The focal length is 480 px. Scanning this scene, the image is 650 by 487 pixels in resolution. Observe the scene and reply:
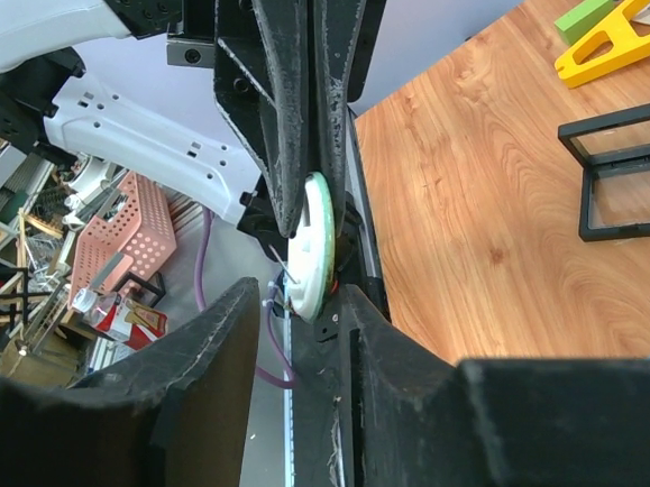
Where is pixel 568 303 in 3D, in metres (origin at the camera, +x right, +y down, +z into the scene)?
(0.185, 0.045, 0.369)

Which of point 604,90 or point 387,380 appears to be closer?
point 387,380

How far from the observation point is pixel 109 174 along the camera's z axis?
1276 millimetres

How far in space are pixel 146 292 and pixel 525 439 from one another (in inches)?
33.38

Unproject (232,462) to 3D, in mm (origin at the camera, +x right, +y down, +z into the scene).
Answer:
(-21, 49, 108)

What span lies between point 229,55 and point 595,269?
1.064 ft

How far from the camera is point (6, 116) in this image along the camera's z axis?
15.77 inches

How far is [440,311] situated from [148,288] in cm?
53.8

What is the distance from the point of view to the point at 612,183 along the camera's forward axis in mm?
397

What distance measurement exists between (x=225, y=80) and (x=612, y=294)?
0.317 m

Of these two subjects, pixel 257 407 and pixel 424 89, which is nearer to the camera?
pixel 257 407

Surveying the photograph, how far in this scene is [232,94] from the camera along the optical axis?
7.06 inches

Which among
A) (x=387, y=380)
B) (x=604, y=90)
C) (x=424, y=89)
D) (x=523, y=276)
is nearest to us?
(x=387, y=380)

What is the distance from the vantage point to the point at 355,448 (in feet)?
0.267

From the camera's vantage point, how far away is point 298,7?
0.132 metres

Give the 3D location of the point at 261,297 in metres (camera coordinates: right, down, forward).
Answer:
(-0.083, 0.070, 0.625)

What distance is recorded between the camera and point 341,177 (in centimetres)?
13.3

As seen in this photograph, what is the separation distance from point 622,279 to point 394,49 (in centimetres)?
48.0

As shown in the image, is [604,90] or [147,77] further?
[147,77]

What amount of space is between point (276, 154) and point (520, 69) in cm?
48.8

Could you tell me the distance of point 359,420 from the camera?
0.222 ft

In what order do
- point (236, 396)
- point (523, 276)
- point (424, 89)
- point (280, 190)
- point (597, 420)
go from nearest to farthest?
point (597, 420)
point (236, 396)
point (280, 190)
point (523, 276)
point (424, 89)

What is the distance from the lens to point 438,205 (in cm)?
51.3
